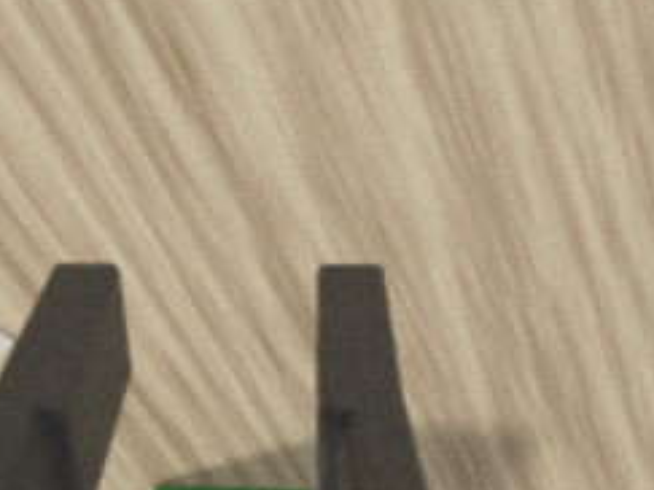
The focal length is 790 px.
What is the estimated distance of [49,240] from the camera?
0.527 ft

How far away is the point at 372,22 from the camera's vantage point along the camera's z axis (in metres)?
0.138

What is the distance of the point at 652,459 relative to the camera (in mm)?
205

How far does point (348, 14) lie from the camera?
0.449 ft

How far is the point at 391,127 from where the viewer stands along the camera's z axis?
15.0cm

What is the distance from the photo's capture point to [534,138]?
0.153m

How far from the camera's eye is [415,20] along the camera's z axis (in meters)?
0.138
